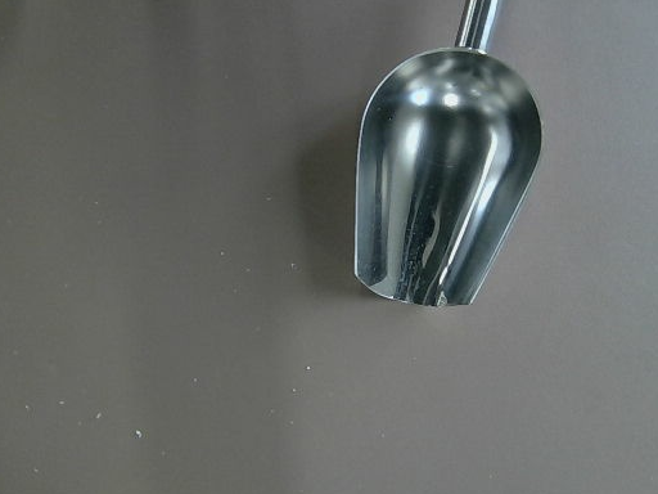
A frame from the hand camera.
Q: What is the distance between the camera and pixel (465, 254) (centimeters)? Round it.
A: 34
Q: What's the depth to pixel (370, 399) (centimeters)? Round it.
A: 37
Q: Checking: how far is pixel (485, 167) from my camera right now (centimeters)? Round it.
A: 33
